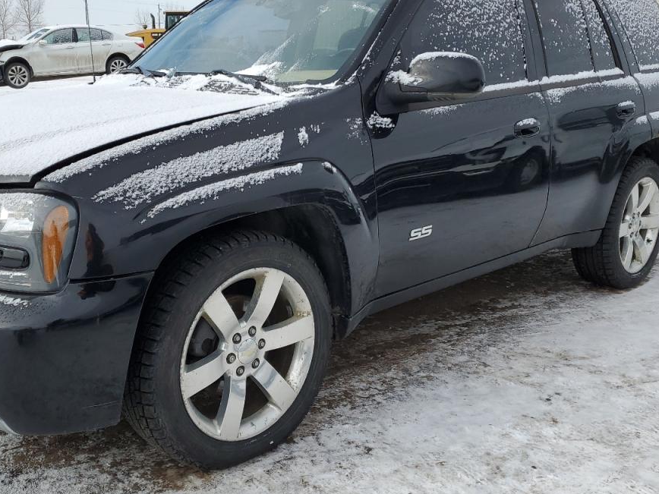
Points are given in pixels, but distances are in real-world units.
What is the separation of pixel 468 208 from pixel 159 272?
4.71 feet

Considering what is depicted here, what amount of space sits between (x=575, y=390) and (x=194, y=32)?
241 centimetres

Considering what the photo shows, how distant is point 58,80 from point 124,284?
19.5 m

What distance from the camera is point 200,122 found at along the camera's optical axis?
2262 mm

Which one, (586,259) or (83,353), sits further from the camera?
(586,259)

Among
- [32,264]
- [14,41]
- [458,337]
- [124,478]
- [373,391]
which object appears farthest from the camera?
[14,41]

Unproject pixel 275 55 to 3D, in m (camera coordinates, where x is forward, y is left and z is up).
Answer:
(3.01, 0.23, 0.80)

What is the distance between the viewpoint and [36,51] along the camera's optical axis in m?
18.0

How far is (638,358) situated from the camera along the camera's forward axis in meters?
3.45

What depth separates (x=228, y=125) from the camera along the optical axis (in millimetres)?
2296

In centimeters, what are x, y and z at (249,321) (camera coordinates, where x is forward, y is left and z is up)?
(237, 26, -24)

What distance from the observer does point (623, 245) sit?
4.29 meters

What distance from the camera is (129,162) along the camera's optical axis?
2.04 metres

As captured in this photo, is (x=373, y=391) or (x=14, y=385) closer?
(x=14, y=385)

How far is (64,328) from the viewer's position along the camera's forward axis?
1.93 metres

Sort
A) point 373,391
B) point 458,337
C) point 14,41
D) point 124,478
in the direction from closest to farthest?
point 124,478
point 373,391
point 458,337
point 14,41

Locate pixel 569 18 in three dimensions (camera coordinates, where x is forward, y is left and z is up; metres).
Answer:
(3.80, -1.22, 1.16)

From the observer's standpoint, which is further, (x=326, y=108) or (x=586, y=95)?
(x=586, y=95)

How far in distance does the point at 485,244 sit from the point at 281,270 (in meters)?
1.22

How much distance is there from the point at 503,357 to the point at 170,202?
1958mm

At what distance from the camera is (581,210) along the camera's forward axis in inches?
151

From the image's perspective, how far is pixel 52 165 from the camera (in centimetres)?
196

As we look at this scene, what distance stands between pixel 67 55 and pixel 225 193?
1818cm
